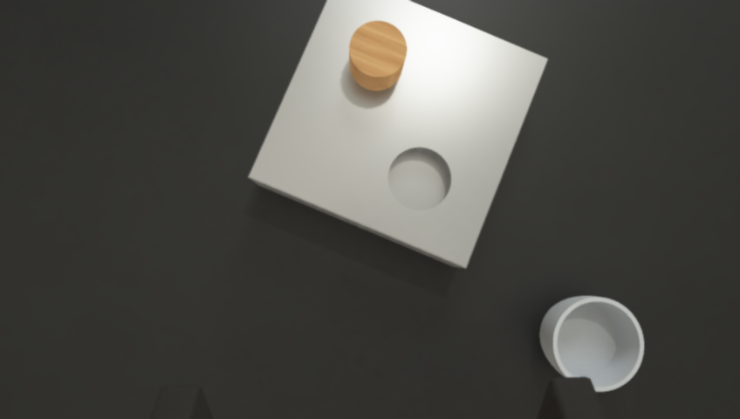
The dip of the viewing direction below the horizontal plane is 85°.
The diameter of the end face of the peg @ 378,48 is 2.2 centimeters.
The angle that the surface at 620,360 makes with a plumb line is 5°.
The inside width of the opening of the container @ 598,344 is 3.5 centimeters.
